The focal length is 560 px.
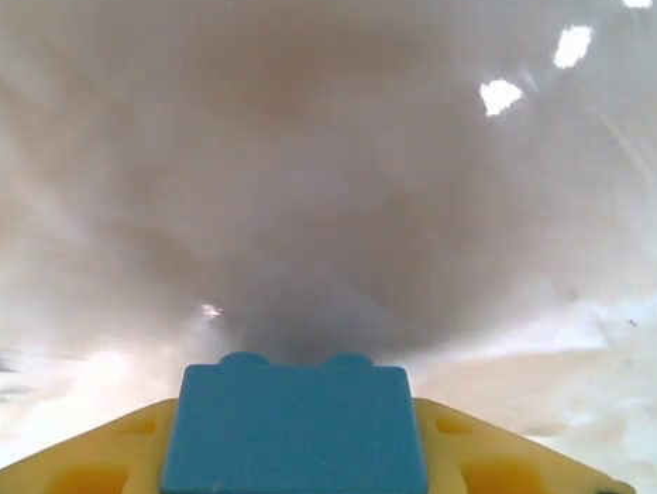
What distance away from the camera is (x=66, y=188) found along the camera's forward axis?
8.8 centimetres

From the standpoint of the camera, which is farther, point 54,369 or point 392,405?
point 54,369

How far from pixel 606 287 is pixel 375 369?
0.155 ft

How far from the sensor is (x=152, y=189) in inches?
3.47

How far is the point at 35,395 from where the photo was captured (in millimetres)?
116

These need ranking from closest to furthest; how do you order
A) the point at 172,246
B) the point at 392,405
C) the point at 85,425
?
the point at 392,405 → the point at 172,246 → the point at 85,425

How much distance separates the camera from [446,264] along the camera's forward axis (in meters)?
0.096

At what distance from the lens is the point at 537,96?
0.261ft

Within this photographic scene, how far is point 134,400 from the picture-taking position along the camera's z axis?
116 millimetres

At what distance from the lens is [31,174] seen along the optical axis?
0.284ft

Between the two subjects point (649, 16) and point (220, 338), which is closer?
point (649, 16)

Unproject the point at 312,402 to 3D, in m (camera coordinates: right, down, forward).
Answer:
(-0.002, 0.020, 0.071)

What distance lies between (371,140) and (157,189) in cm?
3.5

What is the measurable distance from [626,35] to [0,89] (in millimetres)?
89

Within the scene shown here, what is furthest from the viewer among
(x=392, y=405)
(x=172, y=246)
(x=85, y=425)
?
(x=85, y=425)

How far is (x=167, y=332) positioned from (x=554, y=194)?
7.2cm

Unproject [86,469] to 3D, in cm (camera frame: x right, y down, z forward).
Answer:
(-3.0, 2.8, 6.8)

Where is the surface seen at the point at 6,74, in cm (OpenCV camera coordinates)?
(-4.8, -2.6, 7.8)

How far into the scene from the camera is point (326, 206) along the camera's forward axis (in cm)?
9.0

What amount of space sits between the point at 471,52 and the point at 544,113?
0.015 m

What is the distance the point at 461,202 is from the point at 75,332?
7.6 centimetres

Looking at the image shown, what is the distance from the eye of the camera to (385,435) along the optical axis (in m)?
0.069
